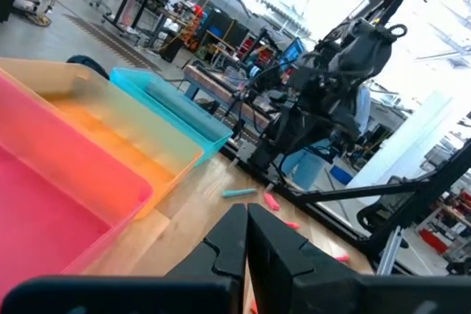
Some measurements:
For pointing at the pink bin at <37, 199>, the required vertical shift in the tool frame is down.
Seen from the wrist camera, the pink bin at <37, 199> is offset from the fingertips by 20.0 cm to the left.
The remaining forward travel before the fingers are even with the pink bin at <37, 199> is 17.2 cm.
